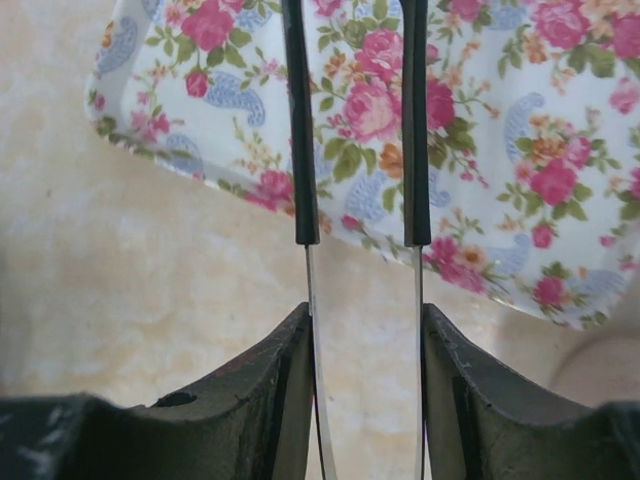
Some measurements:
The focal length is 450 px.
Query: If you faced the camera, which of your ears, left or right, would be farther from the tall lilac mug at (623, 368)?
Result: right
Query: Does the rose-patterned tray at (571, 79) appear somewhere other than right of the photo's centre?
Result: no
